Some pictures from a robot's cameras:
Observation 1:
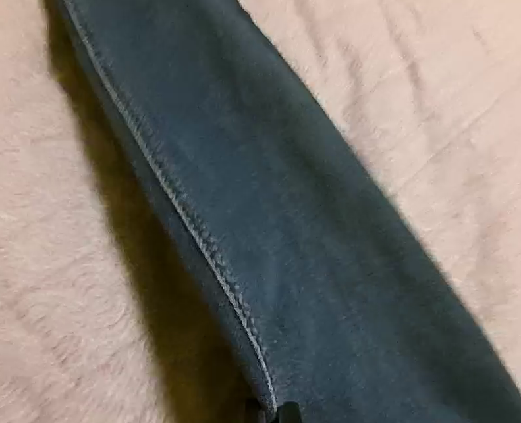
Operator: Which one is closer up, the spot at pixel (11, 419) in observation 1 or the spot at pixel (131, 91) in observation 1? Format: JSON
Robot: {"result": "spot at pixel (11, 419) in observation 1"}
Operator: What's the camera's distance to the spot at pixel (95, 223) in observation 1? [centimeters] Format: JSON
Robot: {"result_cm": 21.1}
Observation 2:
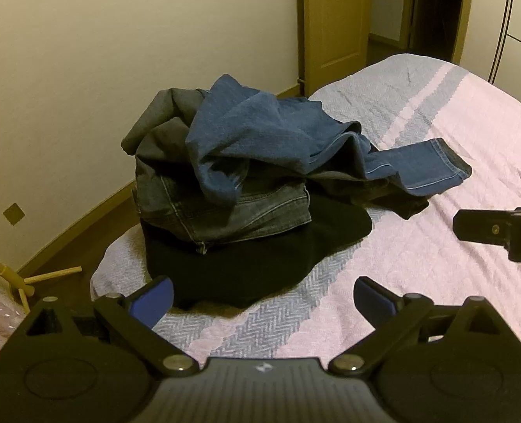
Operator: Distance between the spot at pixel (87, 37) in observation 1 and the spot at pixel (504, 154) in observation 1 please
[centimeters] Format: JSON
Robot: {"result_cm": 34.4}
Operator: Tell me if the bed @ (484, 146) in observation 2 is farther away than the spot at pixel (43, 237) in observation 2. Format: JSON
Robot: {"result": false}
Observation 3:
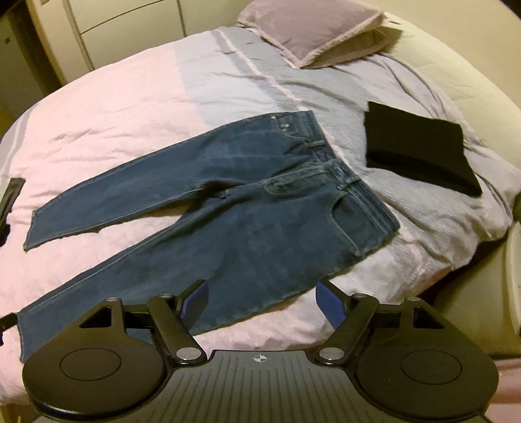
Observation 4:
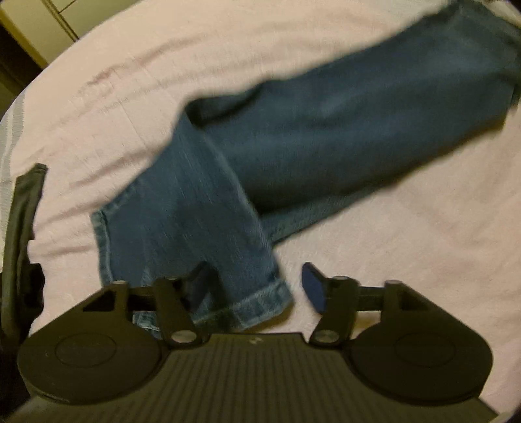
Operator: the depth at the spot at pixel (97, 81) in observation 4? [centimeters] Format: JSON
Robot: {"result_cm": 35.9}
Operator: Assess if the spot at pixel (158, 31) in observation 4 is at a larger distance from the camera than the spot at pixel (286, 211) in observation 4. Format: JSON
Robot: {"result": true}
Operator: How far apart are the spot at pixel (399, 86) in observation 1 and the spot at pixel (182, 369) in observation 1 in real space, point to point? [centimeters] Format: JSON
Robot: {"result_cm": 27.2}
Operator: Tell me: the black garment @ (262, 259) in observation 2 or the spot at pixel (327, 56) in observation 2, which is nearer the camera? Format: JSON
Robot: {"result": "black garment @ (262, 259) in observation 2"}
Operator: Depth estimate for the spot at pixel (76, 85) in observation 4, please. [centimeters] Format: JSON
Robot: {"result_cm": 38.0}
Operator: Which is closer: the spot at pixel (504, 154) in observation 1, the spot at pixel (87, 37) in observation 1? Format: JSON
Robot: {"result": "spot at pixel (87, 37) in observation 1"}
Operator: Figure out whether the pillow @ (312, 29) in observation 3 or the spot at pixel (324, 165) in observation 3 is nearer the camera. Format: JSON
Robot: {"result": "spot at pixel (324, 165) in observation 3"}
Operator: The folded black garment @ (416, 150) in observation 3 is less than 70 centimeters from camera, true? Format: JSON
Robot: {"result": true}
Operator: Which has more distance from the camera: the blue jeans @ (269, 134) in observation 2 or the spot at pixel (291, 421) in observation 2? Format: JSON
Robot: {"result": "blue jeans @ (269, 134) in observation 2"}
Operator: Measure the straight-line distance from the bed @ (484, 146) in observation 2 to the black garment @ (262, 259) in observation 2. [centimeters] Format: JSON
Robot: {"result_cm": 72.0}
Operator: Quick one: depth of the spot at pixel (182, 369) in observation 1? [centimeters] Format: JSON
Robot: {"result_cm": 19.8}
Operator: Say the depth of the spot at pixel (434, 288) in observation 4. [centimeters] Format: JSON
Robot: {"result_cm": 16.0}
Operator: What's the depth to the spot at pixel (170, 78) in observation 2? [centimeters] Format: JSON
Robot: {"result_cm": 120.7}
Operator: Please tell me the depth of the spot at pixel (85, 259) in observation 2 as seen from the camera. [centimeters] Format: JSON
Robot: {"result_cm": 124.2}
